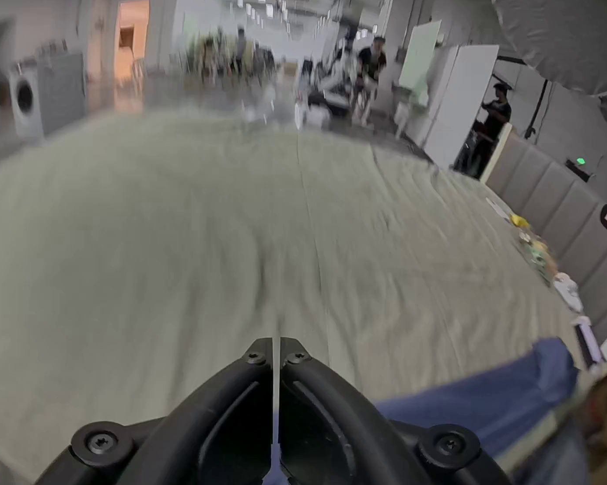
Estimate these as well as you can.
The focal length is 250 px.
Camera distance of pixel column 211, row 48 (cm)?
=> approx. 419.0 centimetres
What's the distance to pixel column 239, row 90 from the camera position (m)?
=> approx. 4.241 metres
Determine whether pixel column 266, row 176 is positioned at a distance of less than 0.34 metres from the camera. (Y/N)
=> N
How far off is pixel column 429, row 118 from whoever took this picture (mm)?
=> approx. 3191 millimetres
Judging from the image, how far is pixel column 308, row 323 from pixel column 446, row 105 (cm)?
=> approx. 368.8 centimetres
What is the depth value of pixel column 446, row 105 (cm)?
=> approx. 272.4 centimetres
